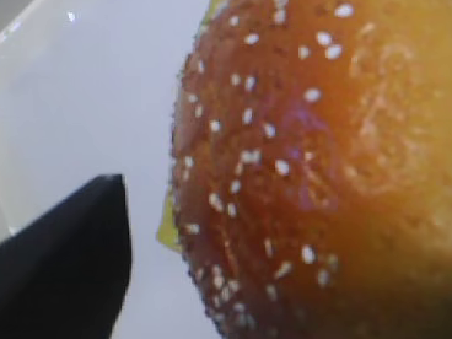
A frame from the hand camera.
**Question:** Calculate the end-effector-frame translation, excluding approach, that aligns the gripper with the hamburger at [346, 156].
**Answer:** Right 8 mm; up 32 mm.

